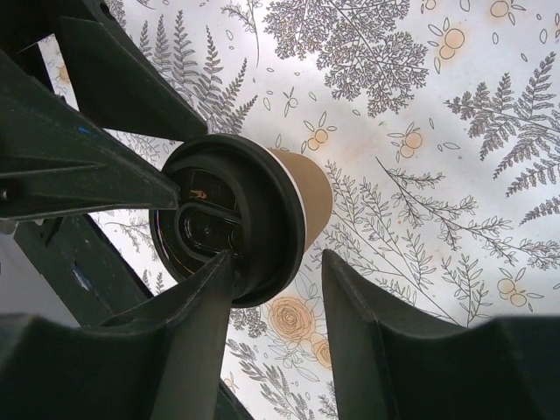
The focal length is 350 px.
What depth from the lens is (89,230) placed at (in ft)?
1.219

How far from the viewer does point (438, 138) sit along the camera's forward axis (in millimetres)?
208

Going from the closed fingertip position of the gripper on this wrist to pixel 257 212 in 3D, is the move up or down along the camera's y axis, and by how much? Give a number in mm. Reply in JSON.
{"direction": "up", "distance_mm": 20}

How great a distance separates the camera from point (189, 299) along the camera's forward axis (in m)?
0.090

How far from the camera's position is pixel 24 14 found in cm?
15.6

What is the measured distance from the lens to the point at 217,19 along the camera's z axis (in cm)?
25.7

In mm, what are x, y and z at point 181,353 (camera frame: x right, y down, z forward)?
(-20, 28, 69)

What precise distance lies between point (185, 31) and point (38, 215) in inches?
7.48

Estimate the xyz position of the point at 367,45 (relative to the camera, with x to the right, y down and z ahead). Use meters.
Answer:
(0.055, -0.106, 0.215)

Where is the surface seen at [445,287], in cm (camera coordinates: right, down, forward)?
(10.8, 4.8, 22.3)

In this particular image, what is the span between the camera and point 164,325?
0.068m

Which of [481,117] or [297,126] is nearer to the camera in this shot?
[481,117]

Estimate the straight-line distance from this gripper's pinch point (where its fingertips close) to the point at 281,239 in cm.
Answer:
0.8

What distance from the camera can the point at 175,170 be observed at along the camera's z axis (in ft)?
0.526

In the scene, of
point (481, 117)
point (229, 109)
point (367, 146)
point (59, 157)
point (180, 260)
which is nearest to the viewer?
point (59, 157)

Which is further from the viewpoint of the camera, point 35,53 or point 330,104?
point 330,104

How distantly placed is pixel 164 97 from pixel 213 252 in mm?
93

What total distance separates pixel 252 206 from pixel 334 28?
14.9 centimetres

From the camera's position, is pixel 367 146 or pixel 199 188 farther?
pixel 367 146

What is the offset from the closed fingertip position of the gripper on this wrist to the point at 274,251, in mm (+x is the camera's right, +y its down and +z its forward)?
(-1, -3, 1)

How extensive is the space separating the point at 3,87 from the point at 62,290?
371 millimetres

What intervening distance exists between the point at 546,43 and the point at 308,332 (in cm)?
23.8

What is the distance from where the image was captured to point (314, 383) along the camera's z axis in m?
0.282

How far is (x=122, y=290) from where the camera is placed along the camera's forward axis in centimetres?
36.7

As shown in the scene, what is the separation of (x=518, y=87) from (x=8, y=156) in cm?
25.1

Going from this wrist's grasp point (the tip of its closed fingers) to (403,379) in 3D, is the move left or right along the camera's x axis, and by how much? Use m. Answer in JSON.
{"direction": "right", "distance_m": 0.021}

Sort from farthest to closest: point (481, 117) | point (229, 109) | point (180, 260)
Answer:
point (229, 109)
point (481, 117)
point (180, 260)
